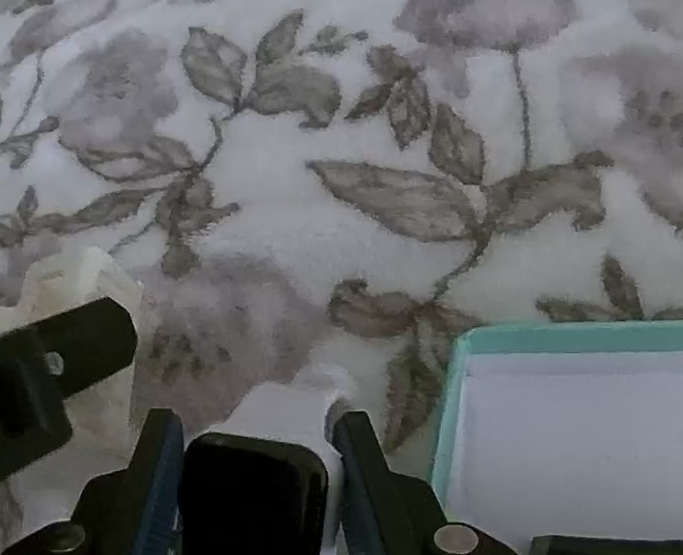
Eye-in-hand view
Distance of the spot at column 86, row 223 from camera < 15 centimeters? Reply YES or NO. NO.
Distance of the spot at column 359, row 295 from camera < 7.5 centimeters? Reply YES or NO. NO.
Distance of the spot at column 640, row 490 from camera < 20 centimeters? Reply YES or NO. YES.
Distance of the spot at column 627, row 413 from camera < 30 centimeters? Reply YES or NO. YES.
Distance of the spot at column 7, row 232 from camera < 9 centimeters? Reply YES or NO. NO.
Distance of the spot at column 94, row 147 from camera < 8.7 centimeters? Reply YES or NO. NO.
